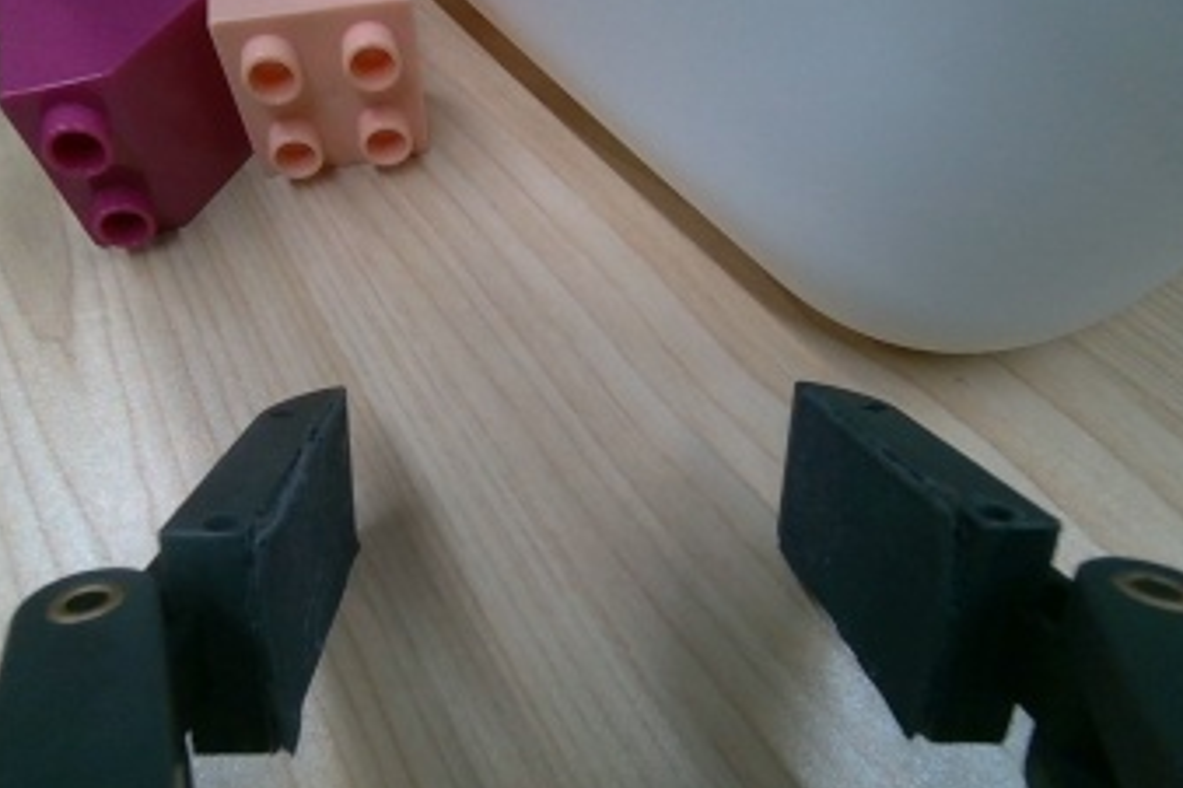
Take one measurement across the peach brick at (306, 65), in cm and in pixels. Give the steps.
True size ≈ 3.1 cm
Endpoints: (225, 76), (416, 52)
Apparent size = √((416 − 225)² + (76 − 52)²) = 193 px
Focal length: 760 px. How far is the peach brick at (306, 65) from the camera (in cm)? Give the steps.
Depth = focal length × true size / apparent size = 760 × 3.1 / 193 = 12.2 cm
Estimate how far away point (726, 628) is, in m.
0.10
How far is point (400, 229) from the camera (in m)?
0.14
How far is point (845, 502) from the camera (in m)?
0.08
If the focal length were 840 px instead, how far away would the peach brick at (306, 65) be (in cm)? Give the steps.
Depth = focal length × true size / apparent size = 840 × 3.1 / 193 = 13.5 cm
